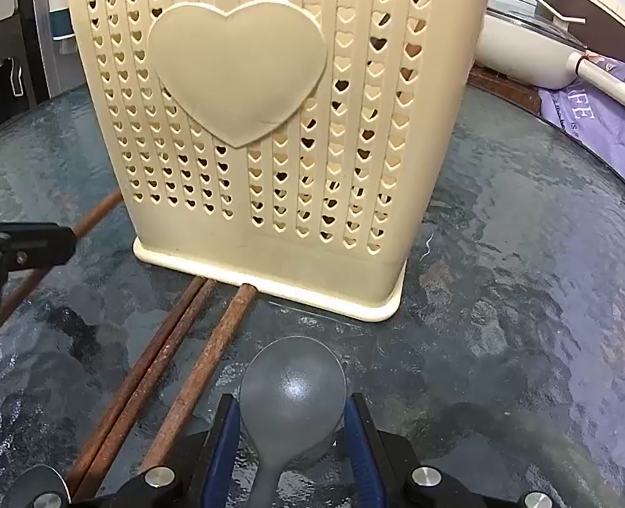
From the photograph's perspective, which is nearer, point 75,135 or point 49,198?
point 49,198

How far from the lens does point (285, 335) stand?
0.15 metres

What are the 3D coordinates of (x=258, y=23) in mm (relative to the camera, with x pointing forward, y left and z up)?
(92, 14, 65)

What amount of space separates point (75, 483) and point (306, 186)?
0.13 metres

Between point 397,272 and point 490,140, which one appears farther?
point 490,140

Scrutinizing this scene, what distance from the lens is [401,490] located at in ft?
0.23

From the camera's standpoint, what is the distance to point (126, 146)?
0.14 m

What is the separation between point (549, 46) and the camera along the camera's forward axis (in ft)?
1.59

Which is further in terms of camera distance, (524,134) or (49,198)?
(524,134)

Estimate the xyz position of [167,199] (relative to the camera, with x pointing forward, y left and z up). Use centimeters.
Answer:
(15.3, 6.0, 2.4)

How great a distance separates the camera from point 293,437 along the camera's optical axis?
0.379 feet

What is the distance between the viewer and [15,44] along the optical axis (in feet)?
1.78

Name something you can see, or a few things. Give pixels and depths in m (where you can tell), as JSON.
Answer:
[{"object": "grey spoon", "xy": [290, 389], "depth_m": 0.124}, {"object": "metal spoon", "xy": [32, 492]}]

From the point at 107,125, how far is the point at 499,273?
0.671 ft

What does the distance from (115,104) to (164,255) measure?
0.08m

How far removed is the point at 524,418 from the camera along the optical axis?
0.13 meters

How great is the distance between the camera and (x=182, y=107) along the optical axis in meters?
0.12

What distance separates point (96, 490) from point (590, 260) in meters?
0.30
